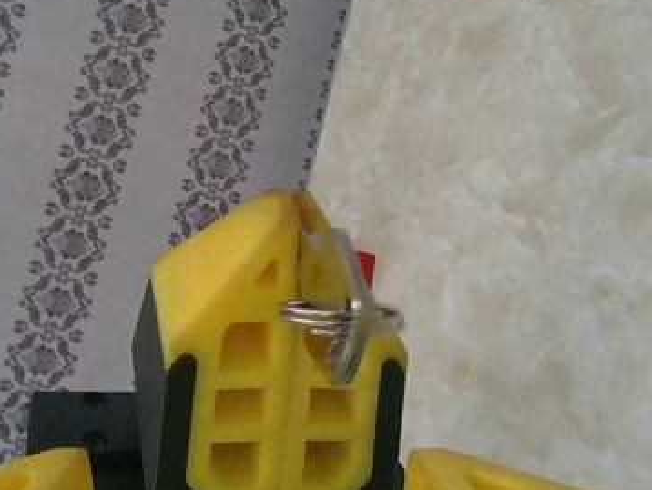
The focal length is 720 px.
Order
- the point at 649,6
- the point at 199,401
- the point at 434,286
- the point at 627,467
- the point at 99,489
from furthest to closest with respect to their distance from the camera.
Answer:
1. the point at 434,286
2. the point at 649,6
3. the point at 627,467
4. the point at 99,489
5. the point at 199,401

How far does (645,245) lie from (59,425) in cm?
32.5

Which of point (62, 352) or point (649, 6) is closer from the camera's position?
point (649, 6)

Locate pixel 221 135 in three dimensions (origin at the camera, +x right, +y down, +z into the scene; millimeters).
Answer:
(-115, -119, 771)

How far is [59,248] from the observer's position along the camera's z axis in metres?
0.693

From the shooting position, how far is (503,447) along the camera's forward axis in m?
0.448

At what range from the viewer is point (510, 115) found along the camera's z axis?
0.506m

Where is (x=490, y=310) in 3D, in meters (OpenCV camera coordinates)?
(0.105, 0.042, 0.481)

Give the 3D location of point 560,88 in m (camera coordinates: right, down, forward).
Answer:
(0.148, -0.101, 0.473)

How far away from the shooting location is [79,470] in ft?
0.275

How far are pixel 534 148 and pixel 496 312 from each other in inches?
4.29

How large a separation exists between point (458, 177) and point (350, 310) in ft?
1.342

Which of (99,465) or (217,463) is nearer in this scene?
(217,463)

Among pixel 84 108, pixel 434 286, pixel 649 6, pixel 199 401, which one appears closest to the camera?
pixel 199 401

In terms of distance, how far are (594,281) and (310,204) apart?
12.39 inches

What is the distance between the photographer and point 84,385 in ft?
2.355

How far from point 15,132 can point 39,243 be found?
0.111 metres

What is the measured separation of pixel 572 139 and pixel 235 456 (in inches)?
14.53

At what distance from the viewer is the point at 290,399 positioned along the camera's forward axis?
0.470ft

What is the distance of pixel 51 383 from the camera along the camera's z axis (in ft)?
2.296

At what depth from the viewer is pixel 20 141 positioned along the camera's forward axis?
2.185 feet

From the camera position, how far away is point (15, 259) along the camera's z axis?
67.2 centimetres

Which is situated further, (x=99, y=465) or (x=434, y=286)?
(x=434, y=286)
